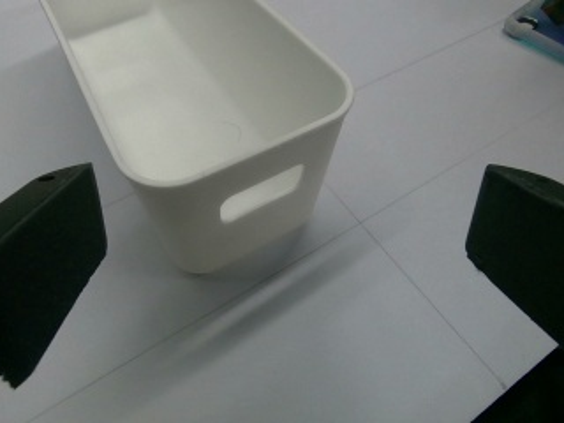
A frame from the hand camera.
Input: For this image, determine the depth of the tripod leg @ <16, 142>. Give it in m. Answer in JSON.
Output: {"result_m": null}
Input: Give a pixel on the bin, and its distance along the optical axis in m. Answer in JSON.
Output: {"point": [222, 133], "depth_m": 0.263}
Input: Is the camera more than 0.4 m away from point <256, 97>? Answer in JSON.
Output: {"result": false}
